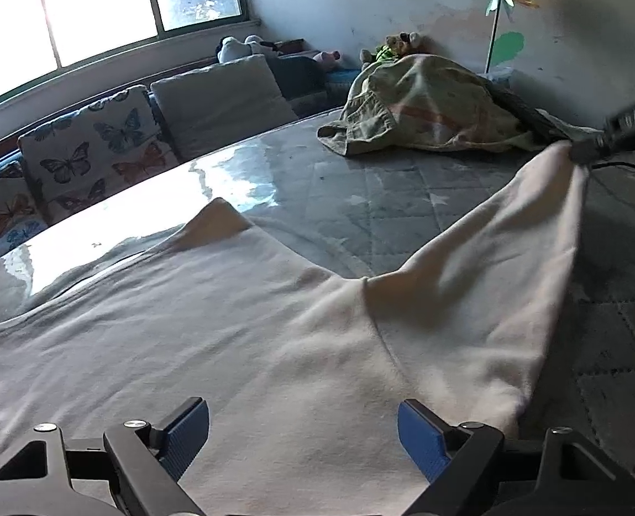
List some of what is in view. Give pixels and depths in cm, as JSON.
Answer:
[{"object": "white garment", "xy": [201, 337], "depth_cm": 23.2}, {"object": "grey quilted bed", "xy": [633, 370], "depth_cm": 15.9}]

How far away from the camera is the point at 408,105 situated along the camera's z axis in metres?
0.465

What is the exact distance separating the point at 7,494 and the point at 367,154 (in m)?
0.464

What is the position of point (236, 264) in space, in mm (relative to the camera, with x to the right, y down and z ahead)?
(-59, 5, 297)

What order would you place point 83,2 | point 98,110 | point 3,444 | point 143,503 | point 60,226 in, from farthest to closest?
point 83,2
point 98,110
point 60,226
point 3,444
point 143,503

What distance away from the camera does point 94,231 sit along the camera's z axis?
42.0 centimetres

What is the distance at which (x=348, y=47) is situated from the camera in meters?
2.183

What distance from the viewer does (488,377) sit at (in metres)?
0.166

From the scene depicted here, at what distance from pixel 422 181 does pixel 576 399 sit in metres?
0.264

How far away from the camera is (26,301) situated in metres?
0.315

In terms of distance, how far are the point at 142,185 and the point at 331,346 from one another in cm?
43.5

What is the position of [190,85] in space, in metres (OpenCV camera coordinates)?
(-0.571, -0.805, 1.714)

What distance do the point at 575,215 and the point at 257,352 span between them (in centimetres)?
21.3

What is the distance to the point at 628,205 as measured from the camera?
0.994 ft

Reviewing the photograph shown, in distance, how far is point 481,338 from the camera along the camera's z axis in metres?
0.187

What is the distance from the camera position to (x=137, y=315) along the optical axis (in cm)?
26.3

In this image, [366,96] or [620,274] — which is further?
[366,96]

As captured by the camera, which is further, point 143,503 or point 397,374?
point 397,374
